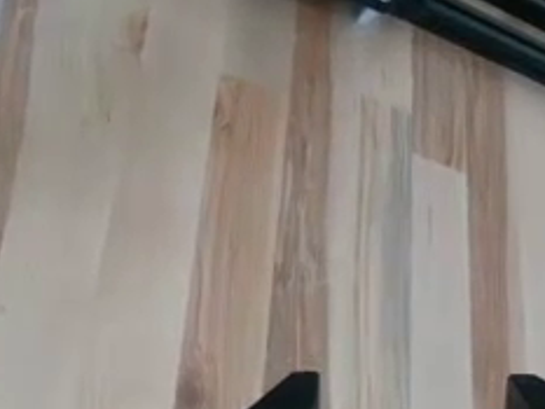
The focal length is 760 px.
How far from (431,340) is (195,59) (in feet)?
0.675

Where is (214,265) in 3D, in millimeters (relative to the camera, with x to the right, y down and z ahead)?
(-29, 31, 385)

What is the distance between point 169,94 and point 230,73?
0.140 feet

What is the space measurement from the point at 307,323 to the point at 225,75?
0.484ft

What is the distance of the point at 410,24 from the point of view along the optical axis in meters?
0.528

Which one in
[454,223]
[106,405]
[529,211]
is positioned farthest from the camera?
[529,211]

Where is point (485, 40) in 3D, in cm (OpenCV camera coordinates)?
(15.3, -11.6, 54.3)

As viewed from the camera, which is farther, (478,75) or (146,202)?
(478,75)

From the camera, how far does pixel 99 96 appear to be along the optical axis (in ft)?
1.301

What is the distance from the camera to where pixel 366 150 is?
0.463 metres

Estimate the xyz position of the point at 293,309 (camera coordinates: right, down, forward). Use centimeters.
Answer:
(1.2, 5.5, 39.5)

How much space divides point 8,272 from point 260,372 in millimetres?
125

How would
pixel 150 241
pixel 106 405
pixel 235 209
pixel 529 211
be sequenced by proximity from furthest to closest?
pixel 529 211 > pixel 235 209 > pixel 150 241 > pixel 106 405

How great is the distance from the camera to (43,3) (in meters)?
0.405

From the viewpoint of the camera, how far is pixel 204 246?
0.387m

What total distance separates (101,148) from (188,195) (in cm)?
4.8

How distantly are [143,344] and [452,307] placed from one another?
189 millimetres

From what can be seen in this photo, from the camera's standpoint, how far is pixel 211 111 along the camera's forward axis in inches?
16.71

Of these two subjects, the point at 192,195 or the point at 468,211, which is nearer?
the point at 192,195

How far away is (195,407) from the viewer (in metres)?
0.350

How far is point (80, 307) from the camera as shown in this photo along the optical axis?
1.137ft

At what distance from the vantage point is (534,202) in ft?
1.684

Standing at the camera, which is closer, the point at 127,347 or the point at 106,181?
the point at 127,347
